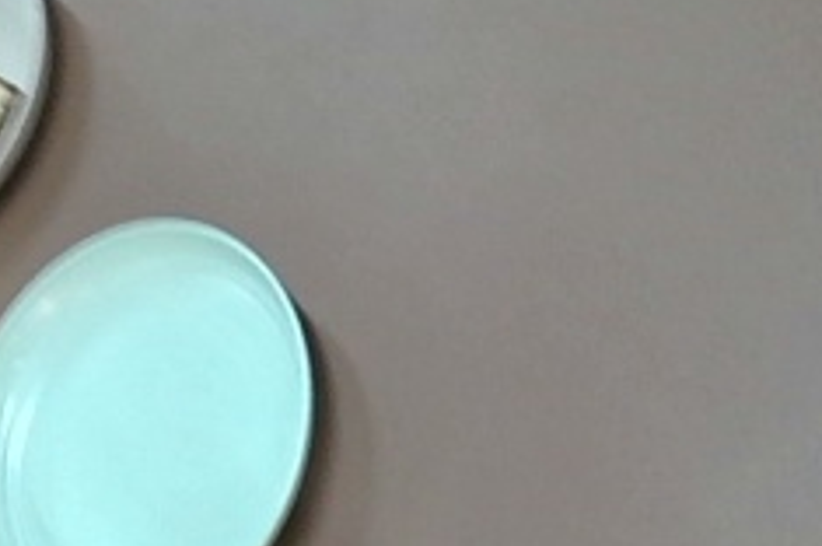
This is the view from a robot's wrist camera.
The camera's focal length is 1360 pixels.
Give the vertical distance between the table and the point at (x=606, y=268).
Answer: It's 0.0 cm up.
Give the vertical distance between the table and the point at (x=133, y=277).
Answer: Its height is 1.5 cm.
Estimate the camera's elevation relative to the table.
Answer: It's 47.2 cm up.
